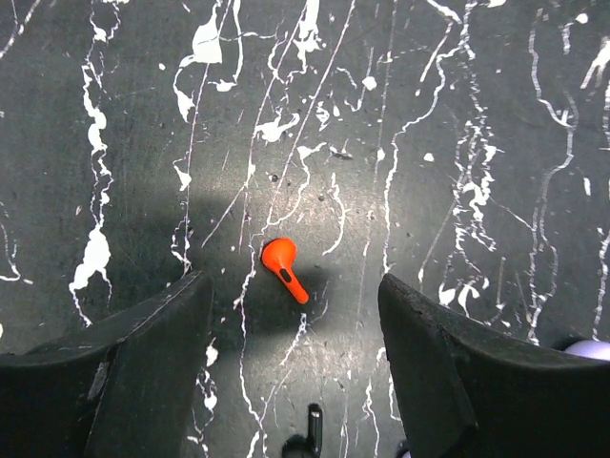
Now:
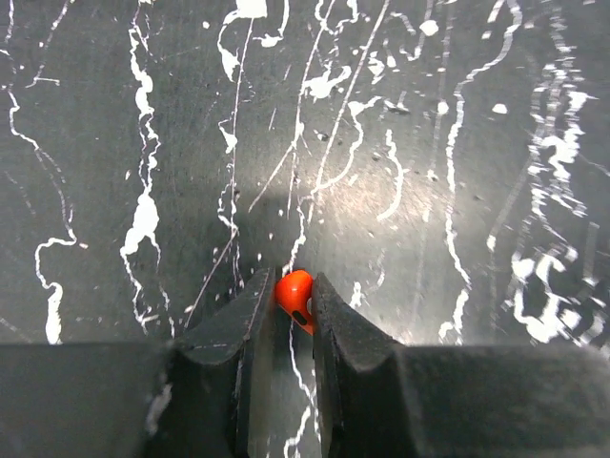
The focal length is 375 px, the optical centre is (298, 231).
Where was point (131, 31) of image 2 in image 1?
[84, 68]
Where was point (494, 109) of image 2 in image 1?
[424, 157]
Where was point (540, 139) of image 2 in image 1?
[462, 185]
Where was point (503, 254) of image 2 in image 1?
[431, 284]
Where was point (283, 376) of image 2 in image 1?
[233, 403]
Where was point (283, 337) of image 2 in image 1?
[234, 366]
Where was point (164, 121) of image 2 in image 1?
[117, 158]
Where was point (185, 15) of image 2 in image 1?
[141, 56]
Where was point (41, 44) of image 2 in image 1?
out of view
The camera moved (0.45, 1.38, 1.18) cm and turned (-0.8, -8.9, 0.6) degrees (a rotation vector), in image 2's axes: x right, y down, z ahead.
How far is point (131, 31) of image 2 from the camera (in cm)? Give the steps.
Same point in image 1: (84, 68)
Lens distortion: small
With the camera's turn undone = (84, 68) rotated by (0.8, 8.9, -0.6) degrees = (153, 75)
Parallax in y = 75 − 31 = 44 px
Pixels from centre = 75 − 231 = -156 px
Depth = (focal length × move down − pixels from centre × move ahead) ÷ parallax = (375 × 1.38 − (-156) × 1.18) ÷ 44 = (517.5 − (-184.08)) ÷ 44 = 701.58 ÷ 44 = 15.9 cm
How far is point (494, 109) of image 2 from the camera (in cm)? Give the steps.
Same point in image 1: (424, 157)
Lens distortion: small
With the camera's turn undone = (424, 157) rotated by (0.8, 8.9, -0.6) degrees = (493, 145)
Parallax in y = 145 − 109 = 36 px
Pixels from centre = 145 − 231 = -86 px
Depth = (focal length × move down − pixels from centre × move ahead) ÷ parallax = (375 × 1.38 − (-86) × 1.18) ÷ 36 = (517.5 − (-101.48)) ÷ 36 = 618.98 ÷ 36 = 17.2 cm
